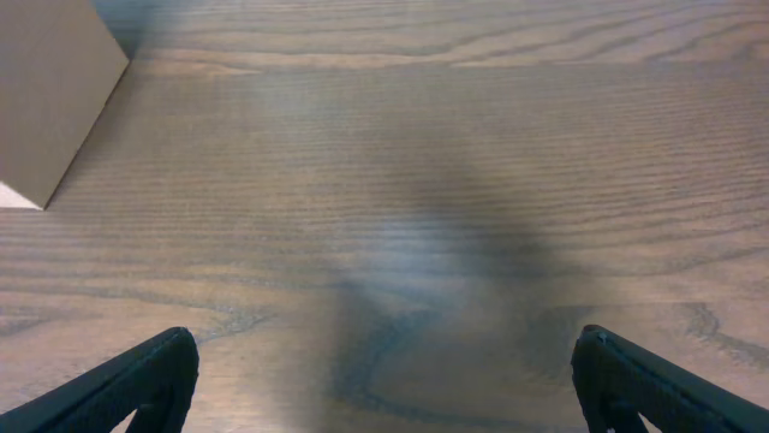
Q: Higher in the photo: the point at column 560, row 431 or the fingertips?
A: The fingertips
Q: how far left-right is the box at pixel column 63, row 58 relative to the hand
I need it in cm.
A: Left 19.2 centimeters
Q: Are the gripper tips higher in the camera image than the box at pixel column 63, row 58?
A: No
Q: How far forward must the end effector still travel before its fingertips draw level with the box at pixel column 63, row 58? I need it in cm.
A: About 17.6 centimeters
